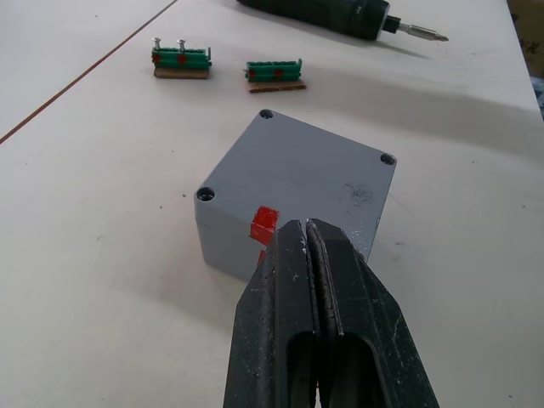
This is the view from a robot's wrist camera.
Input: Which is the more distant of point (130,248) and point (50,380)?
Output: Point (130,248)
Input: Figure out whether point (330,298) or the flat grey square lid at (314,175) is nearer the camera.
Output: Point (330,298)
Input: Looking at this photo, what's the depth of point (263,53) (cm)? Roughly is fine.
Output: 32 cm
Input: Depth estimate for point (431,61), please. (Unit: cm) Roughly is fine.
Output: 35 cm
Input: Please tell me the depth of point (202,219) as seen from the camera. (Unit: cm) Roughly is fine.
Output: 15 cm
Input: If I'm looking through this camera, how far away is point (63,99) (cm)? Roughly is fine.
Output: 25 cm
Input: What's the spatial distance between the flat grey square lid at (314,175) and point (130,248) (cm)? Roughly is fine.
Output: 11 cm
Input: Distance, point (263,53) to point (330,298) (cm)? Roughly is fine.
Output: 30 cm
